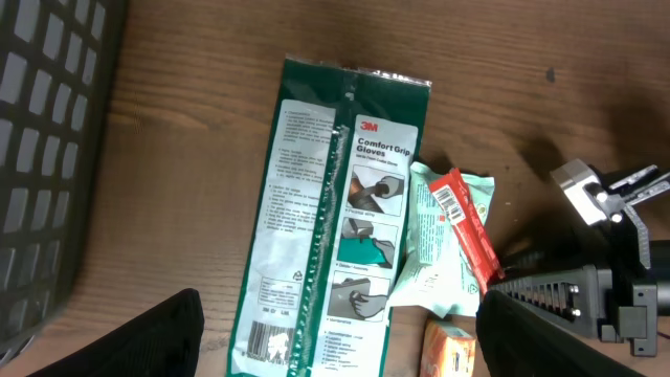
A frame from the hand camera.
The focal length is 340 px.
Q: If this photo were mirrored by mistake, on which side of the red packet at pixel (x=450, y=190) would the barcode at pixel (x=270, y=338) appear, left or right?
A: right
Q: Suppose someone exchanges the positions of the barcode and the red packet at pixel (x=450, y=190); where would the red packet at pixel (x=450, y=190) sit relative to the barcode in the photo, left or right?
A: left
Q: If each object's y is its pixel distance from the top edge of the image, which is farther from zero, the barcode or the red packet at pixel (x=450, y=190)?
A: the barcode
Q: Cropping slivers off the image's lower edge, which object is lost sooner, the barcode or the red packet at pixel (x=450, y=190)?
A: the barcode
